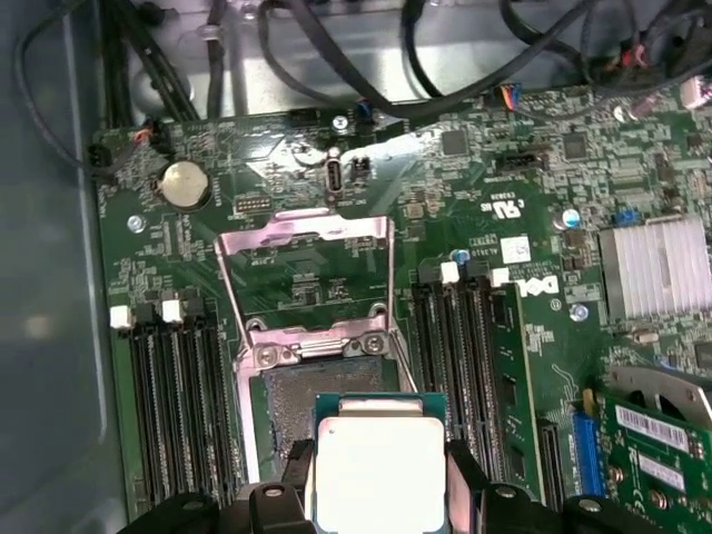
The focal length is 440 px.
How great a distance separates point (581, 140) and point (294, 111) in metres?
0.14

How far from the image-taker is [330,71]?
0.711 feet

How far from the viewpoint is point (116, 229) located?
194 millimetres

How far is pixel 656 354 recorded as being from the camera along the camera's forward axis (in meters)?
0.21

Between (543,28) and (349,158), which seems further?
(543,28)

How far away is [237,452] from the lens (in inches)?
7.54

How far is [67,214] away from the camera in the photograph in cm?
17.5

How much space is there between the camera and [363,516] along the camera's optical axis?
0.14 meters

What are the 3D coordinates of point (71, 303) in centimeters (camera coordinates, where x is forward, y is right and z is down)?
(17.1, -11.1, 1.2)

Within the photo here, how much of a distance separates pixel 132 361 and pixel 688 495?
21.4cm

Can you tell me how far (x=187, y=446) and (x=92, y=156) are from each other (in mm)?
131

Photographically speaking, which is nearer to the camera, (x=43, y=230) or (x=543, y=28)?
(x=43, y=230)

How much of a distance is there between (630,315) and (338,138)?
0.15 m

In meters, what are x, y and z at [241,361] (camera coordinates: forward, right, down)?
(0.192, -0.049, 0.038)

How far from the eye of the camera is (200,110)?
0.21 metres

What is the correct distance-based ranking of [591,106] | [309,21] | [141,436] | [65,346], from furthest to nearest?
1. [591,106]
2. [141,436]
3. [65,346]
4. [309,21]

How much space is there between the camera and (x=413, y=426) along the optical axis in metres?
0.14
